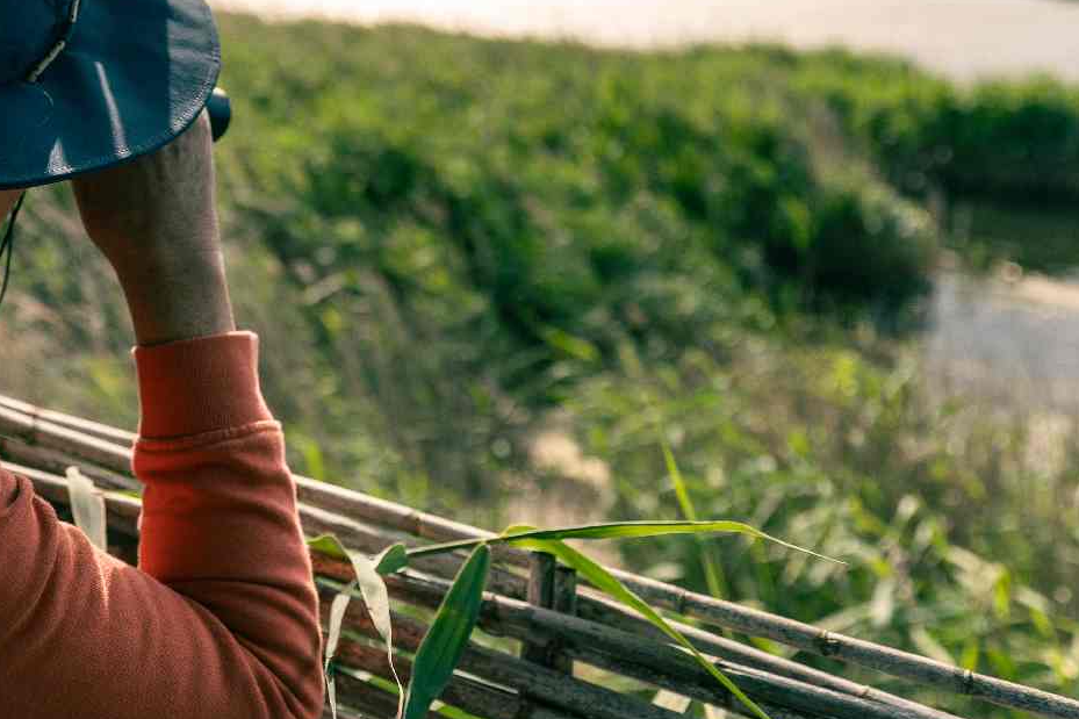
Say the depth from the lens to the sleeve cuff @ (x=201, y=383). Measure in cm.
It's roughly 98cm from the lens.
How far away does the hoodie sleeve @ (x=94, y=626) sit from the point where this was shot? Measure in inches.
Close to 33in.
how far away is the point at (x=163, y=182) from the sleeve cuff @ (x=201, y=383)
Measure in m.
approx 0.12m
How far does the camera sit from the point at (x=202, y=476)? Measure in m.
Estimated at 0.96m.
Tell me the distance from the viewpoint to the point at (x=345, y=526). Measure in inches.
The depth is 47in.
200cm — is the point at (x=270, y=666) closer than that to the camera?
Yes.
